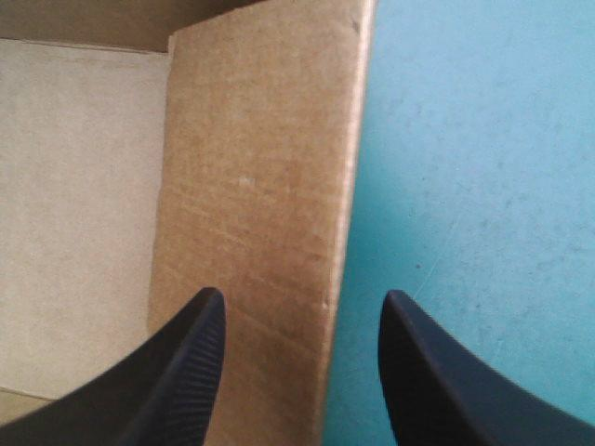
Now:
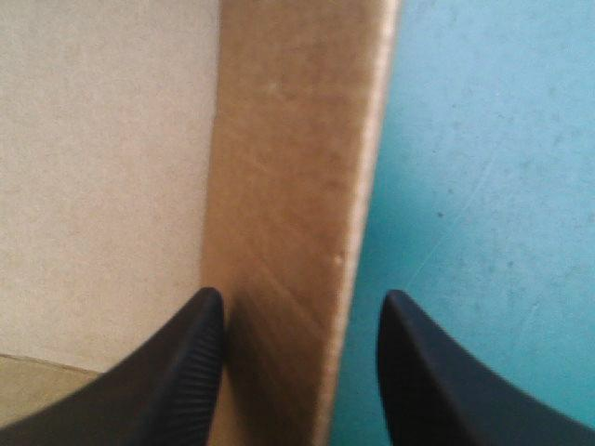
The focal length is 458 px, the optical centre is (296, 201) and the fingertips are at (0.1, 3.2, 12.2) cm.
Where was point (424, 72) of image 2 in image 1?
[398, 152]
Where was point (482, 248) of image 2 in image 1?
[454, 293]
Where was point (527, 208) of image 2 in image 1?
[488, 259]
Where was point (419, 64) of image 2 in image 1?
[394, 147]
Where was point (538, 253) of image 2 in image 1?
[500, 296]
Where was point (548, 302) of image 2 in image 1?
[511, 337]
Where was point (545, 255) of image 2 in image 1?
[505, 298]
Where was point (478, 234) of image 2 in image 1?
[450, 282]
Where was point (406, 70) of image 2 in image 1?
[383, 152]
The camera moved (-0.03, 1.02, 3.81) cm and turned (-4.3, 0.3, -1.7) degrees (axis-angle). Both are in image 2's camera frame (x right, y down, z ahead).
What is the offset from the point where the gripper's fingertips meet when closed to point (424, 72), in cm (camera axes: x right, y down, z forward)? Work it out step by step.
Match in image 1: (398, 152)
Lens distortion: small
Corrected for the turn = (398, 152) rotated by (4.3, -0.3, 1.7) degrees = (398, 120)
Parallax in y = 120 − 72 = 48 px
Pixels from centre = 120 − 201 = -81 px
Depth = (focal length × move down − pixels from centre × move ahead) ÷ parallax = (458 × 1.02 − (-81) × 3.81) ÷ 48 = (467.16 − (-308.61)) ÷ 48 = 775.77 ÷ 48 = 16.2 cm
Right of the camera = (x − centre x) × depth ÷ focal length = (424 − 296) × 16.2 ÷ 458 = 4.5 cm
Down from the camera = (y − centre y) × depth ÷ focal length = (72 − 201) × 16.2 ÷ 458 = -4.6 cm
From the fingertips = (right, down, depth) − fingertips = (4.5, -4.6, 16.2) − (0.1, 3.2, 12.2) = (4.4, -7.8, 4.0) cm
If I closed now, would that point be between the fingertips? no
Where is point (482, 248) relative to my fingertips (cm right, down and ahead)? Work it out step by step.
Match in image 1: (454, 293)
Lens distortion: small
Corrected for the turn = (454, 293) rotated by (4.3, -0.3, 1.7) degrees = (447, 262)
Parallax in x = 447 − 482 = -35 px
Pixels from centre = 447 − 296 = 151 px
Depth = (focal length × move right − pixels from centre × move ahead) ÷ parallax = (458 × (-0.03) − 151 × 3.81) ÷ (-35) = (-13.74 − 575.31) ÷ (-35) = -589.05 ÷ (-35) = 16.8 cm
Right of the camera = (x − centre x) × depth ÷ focal length = (482 − 296) × 16.8 ÷ 458 = 6.8 cm
Down from the camera = (y − centre y) × depth ÷ focal length = (248 − 201) × 16.8 ÷ 458 = 1.7 cm
From the fingertips = (right, down, depth) − fingertips = (6.8, 1.7, 16.8) − (0.1, 3.2, 12.2) = (6.7, -1.5, 4.6) cm
If I closed now, would that point be between the fingertips? no
